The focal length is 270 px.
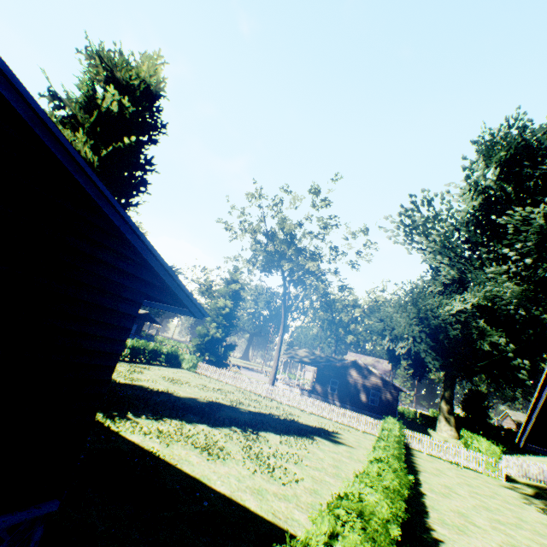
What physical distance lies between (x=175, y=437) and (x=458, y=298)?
122ft

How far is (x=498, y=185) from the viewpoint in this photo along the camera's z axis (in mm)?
13320

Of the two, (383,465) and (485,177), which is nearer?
(383,465)

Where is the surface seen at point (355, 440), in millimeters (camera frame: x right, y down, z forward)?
(5987, 12257, 20062)

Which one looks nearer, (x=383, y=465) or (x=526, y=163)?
(x=383, y=465)

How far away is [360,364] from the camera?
3503cm

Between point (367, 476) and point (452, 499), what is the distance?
10.4 m

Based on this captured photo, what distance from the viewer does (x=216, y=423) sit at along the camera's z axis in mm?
14742

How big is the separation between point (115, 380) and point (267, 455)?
1177 cm

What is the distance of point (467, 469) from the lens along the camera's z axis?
68.1 ft

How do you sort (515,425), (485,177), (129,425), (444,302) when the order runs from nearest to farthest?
(129,425)
(485,177)
(444,302)
(515,425)

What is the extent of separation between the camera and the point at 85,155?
1460 centimetres

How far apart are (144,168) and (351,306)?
48989 mm

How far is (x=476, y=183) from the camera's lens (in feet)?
45.6

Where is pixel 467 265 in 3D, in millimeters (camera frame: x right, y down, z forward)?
(8997, -377, 12711)

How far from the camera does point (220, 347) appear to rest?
39.0m

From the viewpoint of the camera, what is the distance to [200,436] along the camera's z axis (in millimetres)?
12117

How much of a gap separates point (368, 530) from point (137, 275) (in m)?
6.08

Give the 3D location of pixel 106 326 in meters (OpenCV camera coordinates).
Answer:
(-2.86, 0.90, 4.69)

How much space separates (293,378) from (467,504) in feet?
168

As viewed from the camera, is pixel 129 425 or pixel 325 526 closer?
pixel 325 526

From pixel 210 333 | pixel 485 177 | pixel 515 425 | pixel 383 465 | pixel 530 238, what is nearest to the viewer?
pixel 383 465

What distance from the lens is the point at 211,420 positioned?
589 inches
